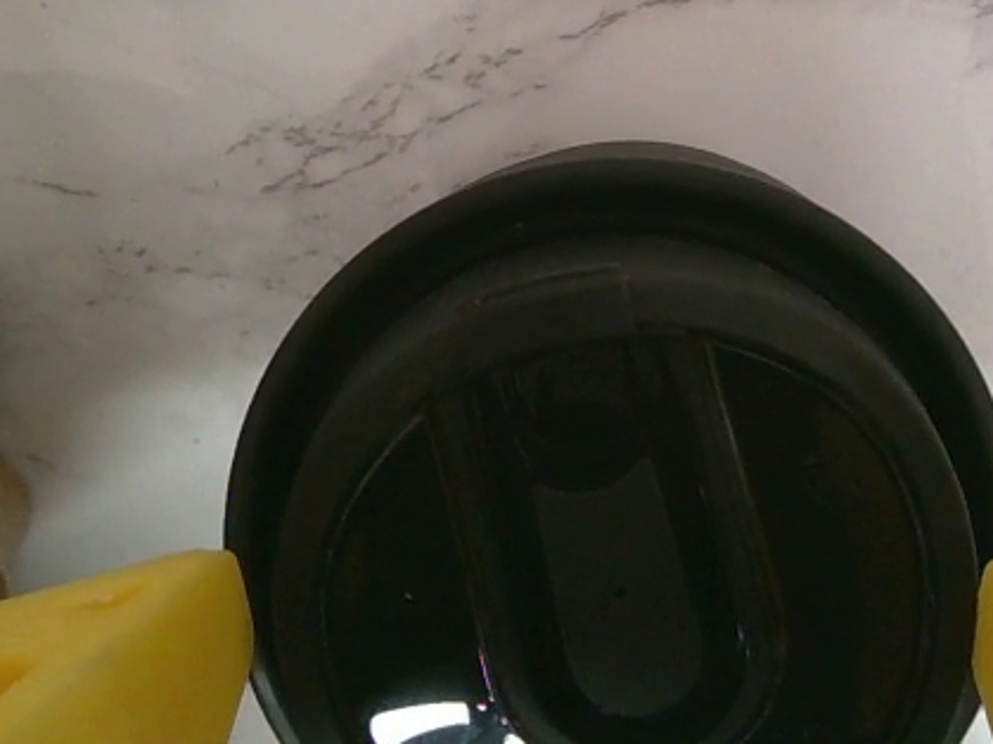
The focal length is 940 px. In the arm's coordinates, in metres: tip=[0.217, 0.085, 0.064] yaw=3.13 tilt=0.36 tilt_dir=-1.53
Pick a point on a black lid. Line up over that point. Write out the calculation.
Black lid: at (619, 472)
Going straight down, the gripper lands at: (611, 596)
Gap right in the image ≈ 0.001 m
Gap up in the image ≈ 0.014 m
Image right, in the arm's axes = (cos(yaw), sin(yaw)) = (cos(3.13), sin(3.13)) = (-1.000, 0.012)
Image up, in the arm's axes = (-sin(yaw), cos(yaw)) = (-0.012, -1.000)
Move = gap right · image right + gap up · image up = 0.001 · (-1.000, 0.012) + 0.014 · (-0.012, -1.000) = (-0.001, -0.014) m
New position = tip + move = (0.217, 0.085) + (-0.001, -0.014) = (0.216, 0.071) m
Length of the move = √((-0.001)² + (-0.014)²) = 0.014 m
Lined up already (within 0.02 m)? 0.014 < 0.02, so yes
